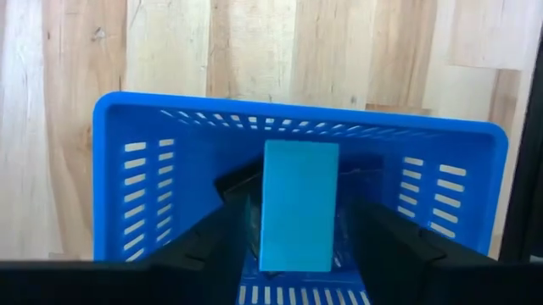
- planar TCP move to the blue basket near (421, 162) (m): right by 0.066; up by 0.004
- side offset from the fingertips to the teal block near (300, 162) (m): right by 0.002
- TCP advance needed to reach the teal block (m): 0.019
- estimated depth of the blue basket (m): 0.142
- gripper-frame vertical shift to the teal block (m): up by 0.010
